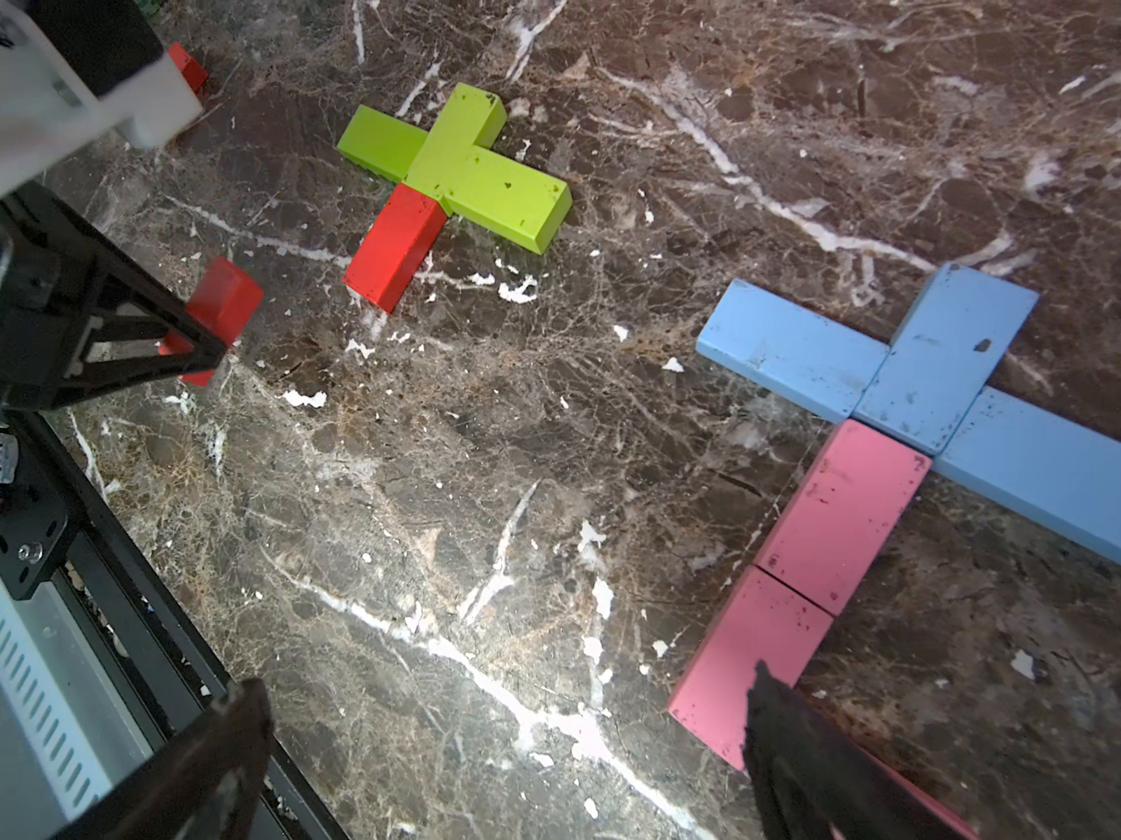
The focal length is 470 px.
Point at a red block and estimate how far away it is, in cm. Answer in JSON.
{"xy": [410, 222], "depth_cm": 25.4}
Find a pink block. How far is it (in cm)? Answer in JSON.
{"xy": [840, 517], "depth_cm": 16.8}
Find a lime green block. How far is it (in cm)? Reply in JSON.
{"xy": [382, 144], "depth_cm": 27.1}
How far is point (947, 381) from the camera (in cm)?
16.4
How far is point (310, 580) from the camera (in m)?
0.25
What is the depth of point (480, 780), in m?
0.21
